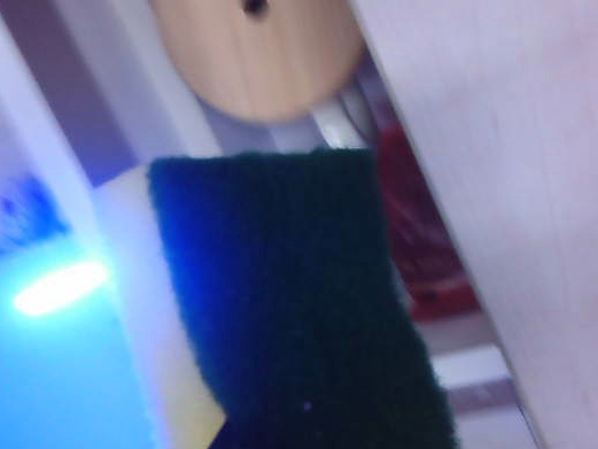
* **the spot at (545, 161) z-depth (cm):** 13.4
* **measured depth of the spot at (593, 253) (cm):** 13.7
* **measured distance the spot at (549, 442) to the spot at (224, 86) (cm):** 19.1
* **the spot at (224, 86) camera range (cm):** 24.5
